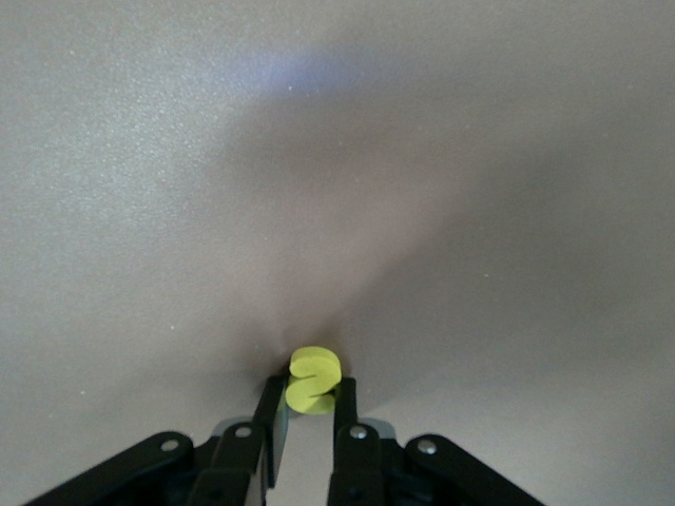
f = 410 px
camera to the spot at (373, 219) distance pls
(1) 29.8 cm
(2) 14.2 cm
2
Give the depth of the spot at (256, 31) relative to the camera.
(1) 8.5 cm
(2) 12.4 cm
2
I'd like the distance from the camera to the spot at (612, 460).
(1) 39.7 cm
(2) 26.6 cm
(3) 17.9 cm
3
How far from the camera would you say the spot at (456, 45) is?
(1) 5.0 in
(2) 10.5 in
1
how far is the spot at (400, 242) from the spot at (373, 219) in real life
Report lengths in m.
0.013 m
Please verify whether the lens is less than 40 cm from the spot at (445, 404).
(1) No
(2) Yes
2
